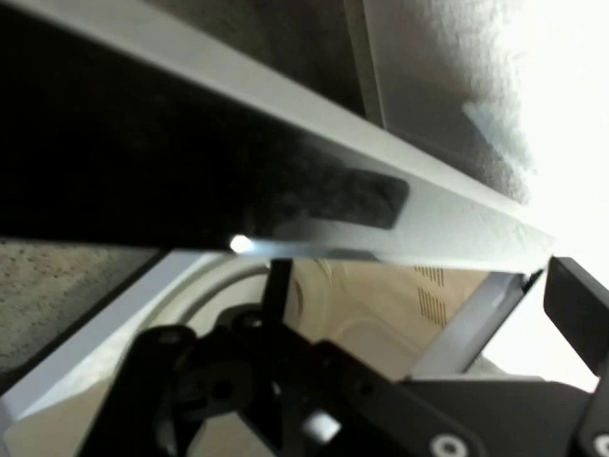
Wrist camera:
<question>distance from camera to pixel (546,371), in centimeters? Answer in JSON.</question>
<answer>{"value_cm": 51}</answer>
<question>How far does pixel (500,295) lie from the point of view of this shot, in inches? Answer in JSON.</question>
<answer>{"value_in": 12}</answer>
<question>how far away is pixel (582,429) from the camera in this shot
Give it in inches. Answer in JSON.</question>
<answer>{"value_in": 3}</answer>
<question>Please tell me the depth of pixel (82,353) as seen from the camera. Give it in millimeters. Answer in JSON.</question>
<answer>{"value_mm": 375}</answer>
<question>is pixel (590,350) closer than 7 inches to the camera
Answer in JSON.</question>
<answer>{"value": true}</answer>
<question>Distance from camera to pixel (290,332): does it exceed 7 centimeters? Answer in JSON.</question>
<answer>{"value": true}</answer>
